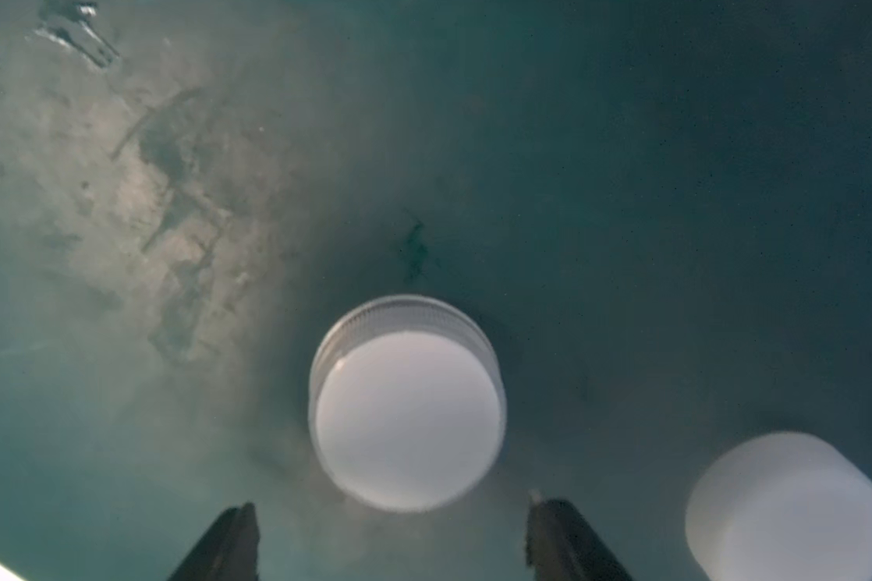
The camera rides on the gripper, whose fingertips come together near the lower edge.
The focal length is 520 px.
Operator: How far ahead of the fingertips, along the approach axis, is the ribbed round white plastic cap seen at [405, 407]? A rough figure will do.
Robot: 14 millimeters.
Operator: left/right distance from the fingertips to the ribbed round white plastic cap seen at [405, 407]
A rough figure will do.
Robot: Right by 3 millimeters.
